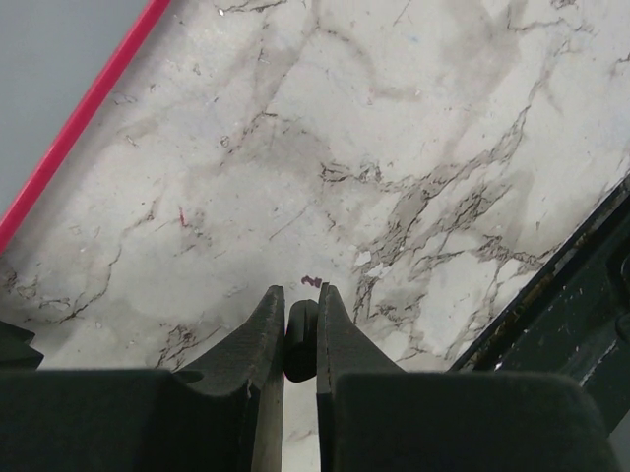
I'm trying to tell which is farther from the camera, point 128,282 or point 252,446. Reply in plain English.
Point 128,282 is more distant.
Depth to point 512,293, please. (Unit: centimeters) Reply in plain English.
It's about 23 centimeters away.
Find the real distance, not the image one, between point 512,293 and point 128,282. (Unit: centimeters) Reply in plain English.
It comes to 19 centimeters.
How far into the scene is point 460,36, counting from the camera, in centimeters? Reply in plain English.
Its depth is about 19 centimeters.
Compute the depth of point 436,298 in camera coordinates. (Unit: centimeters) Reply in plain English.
Roughly 21 centimeters.
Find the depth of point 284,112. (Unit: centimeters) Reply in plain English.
Maybe 17 centimeters.
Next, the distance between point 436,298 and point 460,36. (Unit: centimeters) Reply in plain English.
Estimated: 12 centimeters.
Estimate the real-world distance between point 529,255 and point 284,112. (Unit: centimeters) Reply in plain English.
The distance is about 16 centimeters.
